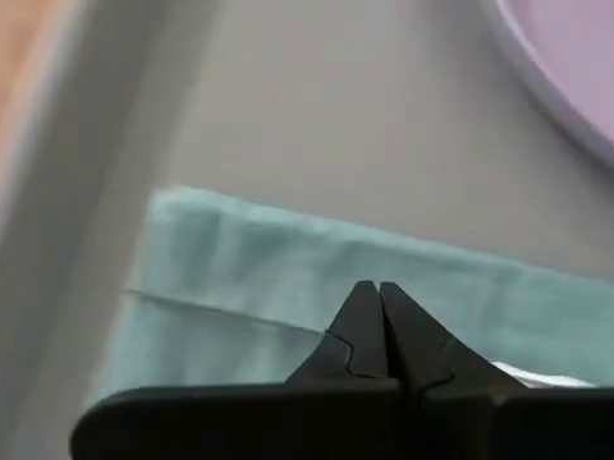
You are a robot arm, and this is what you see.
Question: Give the depth of the surface at (485,207) relative to the camera. A rough figure will do.
Answer: 15 centimetres

Question: the depth at the surface at (120,134)? A rough figure will do.
Answer: 15 centimetres

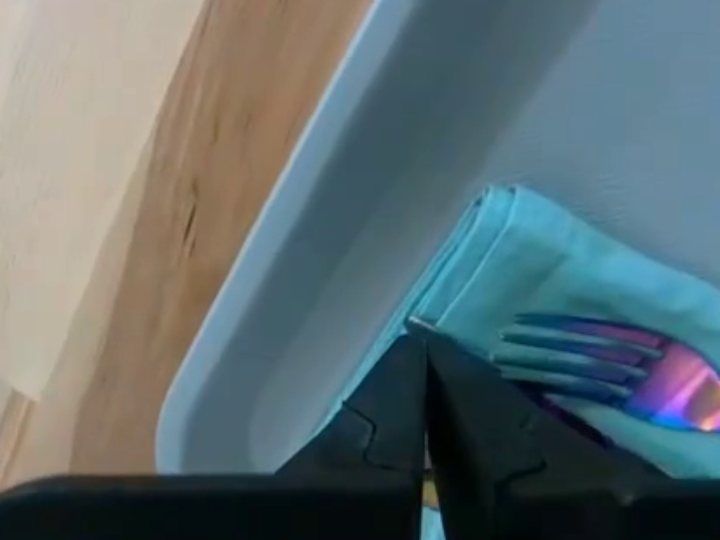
Question: Give the depth of the surface at (621,336) relative to the camera. A rough figure will do.
Answer: 14 centimetres

Question: the depth at the surface at (708,392)? A rough figure will do.
Answer: 14 centimetres

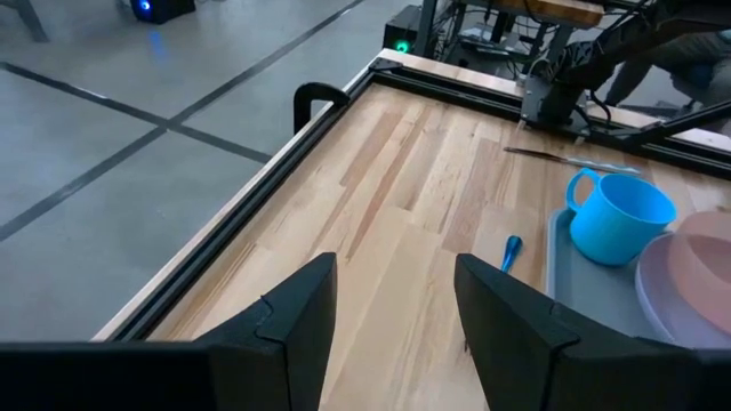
Question: Give the depth of the surface at (388,353) relative to the camera. A rough figure will do.
Answer: 37 centimetres

Question: the depth at the surface at (238,385)? A rough figure will do.
Answer: 4 centimetres

